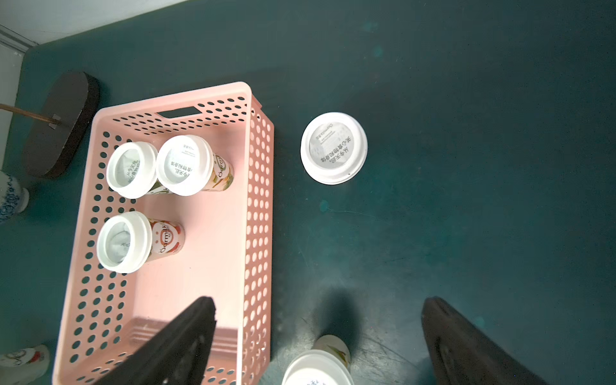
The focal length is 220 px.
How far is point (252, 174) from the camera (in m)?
0.256
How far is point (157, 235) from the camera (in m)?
0.294
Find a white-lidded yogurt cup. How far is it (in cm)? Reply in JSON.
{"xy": [334, 141], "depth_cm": 23.2}
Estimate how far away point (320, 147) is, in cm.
23.5
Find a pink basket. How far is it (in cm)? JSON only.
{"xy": [118, 308], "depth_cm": 33.0}
